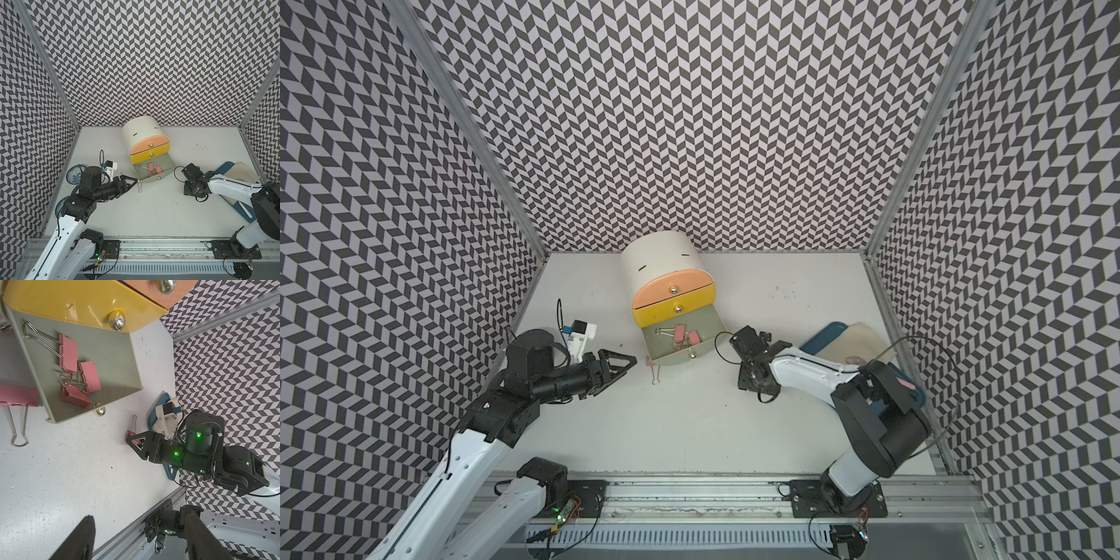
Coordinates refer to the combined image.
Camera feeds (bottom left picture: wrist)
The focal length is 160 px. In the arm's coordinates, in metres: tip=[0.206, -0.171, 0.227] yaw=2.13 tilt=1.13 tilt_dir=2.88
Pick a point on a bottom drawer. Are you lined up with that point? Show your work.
Bottom drawer: at (113, 352)
Spot straight below the gripper: (132, 518)
Offset right in the image ≈ 0.132 m (as if seen from straight overhead; perspective puts the point's pixel left of the landing spot)
Offset up in the image ≈ 0.238 m
Image right, in the arm's axes = (cos(yaw), sin(yaw)) = (cos(2.13), sin(2.13)) = (-0.531, 0.848)
Image up, in the arm's axes = (-sin(yaw), cos(yaw)) = (-0.848, -0.531)
Move = offset right × image right + offset up × image up = 0.132 × (-0.531, 0.848) + 0.238 × (-0.848, -0.531) = (-0.272, -0.014) m
Target = tip + move = (0.206, -0.171) + (-0.272, -0.014) = (-0.066, -0.185) m
Distance to move = √((-0.272)² + (-0.014)²) = 0.272 m
Lined up (within 0.02 m)? 0.272 ≥ 0.02, so no
